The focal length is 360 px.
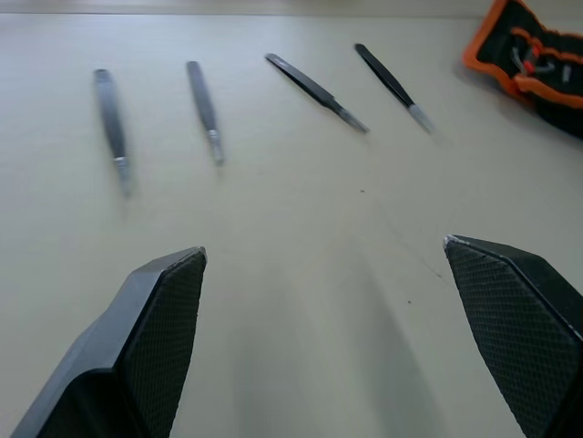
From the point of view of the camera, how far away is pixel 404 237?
0.166 metres

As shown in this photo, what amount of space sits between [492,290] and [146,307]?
0.073m

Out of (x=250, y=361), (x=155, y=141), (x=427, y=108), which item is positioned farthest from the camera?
(x=427, y=108)

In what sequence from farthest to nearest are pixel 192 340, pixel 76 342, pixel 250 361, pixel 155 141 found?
pixel 155 141 > pixel 250 361 > pixel 192 340 > pixel 76 342

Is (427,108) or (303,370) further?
(427,108)

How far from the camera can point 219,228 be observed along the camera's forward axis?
0.158 metres

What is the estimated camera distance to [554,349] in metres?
0.061

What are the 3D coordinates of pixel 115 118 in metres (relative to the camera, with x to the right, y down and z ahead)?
(-0.097, -0.055, 0.198)

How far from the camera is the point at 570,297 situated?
6.4 centimetres

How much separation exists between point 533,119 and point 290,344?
0.242 metres

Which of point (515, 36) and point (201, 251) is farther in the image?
point (515, 36)

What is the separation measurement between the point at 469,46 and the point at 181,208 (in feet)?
0.890

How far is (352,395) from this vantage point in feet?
0.393

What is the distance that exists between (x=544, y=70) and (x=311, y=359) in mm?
287

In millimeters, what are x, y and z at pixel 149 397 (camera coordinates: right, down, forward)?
(-25, 32, 64)

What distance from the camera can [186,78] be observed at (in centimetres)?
23.4

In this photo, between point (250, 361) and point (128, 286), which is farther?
point (250, 361)

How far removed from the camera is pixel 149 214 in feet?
0.522

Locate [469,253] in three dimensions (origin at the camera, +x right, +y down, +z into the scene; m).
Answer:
(0.045, 0.009, 0.090)

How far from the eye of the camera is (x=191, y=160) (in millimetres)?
185

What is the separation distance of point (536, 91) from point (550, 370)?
0.248 metres

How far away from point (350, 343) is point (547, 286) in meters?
0.078

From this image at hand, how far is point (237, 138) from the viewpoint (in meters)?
0.200
